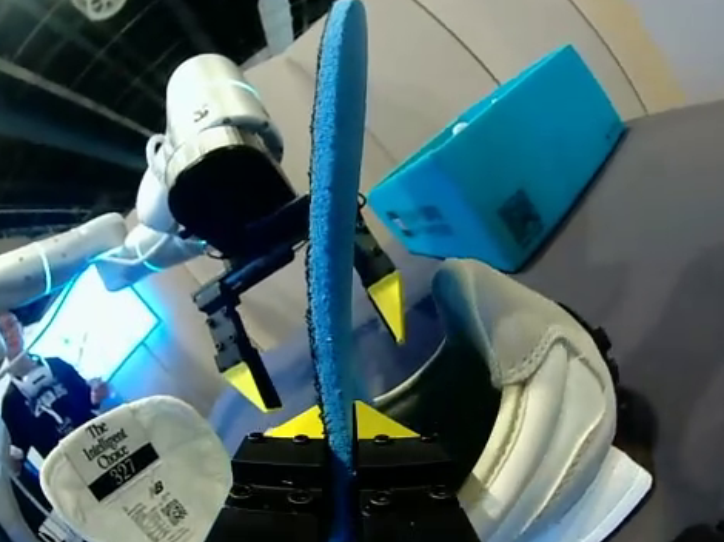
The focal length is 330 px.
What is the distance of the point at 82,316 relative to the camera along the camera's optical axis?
1496 mm

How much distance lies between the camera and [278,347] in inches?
32.99

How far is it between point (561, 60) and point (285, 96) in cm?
162.3

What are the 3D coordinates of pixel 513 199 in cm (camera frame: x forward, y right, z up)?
(28.5, 14.7, 7.0)

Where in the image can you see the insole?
(336, 214)

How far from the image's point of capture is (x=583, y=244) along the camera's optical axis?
243 mm

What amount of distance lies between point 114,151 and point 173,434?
5672 millimetres

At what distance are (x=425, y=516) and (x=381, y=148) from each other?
6.056ft

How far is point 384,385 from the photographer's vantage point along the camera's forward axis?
12.40 inches

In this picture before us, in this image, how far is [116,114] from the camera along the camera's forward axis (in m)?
3.291

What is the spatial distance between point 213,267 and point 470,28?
6.845 ft

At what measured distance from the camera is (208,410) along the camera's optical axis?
1867mm

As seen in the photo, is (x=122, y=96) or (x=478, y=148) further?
(x=122, y=96)

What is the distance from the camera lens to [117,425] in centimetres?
9.1

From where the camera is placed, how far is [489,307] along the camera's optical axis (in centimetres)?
9.3

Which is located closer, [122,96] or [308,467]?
[308,467]

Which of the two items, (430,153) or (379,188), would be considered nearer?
(430,153)

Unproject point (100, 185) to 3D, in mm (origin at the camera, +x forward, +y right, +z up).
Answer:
(4014, -4345, 1509)
